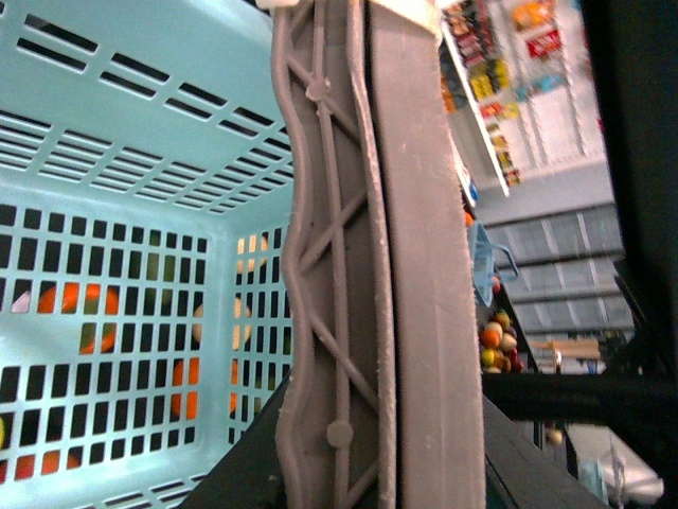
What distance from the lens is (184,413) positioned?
13.69 inches

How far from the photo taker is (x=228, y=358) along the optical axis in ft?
1.215

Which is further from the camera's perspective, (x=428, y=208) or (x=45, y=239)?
(x=45, y=239)

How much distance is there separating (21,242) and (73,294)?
0.159ft

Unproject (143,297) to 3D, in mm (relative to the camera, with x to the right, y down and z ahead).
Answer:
(-156, 30, 335)

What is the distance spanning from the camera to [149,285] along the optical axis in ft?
1.085

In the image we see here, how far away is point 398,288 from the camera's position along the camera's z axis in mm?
74

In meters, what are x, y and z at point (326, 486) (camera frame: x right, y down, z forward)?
(-0.002, 0.038, 0.071)

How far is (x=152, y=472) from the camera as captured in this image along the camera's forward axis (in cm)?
31.9

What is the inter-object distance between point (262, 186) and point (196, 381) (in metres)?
0.178

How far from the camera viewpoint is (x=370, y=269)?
7.9 cm

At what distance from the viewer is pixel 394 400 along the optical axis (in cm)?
7.0

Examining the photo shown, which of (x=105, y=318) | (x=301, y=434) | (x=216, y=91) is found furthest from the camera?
(x=105, y=318)

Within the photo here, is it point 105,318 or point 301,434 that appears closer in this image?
point 301,434

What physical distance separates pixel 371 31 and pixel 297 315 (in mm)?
58

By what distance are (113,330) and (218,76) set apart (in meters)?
0.215

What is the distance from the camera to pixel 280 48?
0.085 metres

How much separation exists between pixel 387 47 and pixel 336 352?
0.196 ft

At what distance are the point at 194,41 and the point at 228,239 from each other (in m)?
0.219

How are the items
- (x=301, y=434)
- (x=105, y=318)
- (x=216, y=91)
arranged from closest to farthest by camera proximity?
(x=301, y=434)
(x=216, y=91)
(x=105, y=318)

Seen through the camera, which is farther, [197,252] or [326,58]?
[197,252]

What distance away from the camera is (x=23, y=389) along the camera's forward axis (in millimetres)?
272

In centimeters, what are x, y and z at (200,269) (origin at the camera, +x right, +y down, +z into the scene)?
(-12.1, 0.9, 37.1)
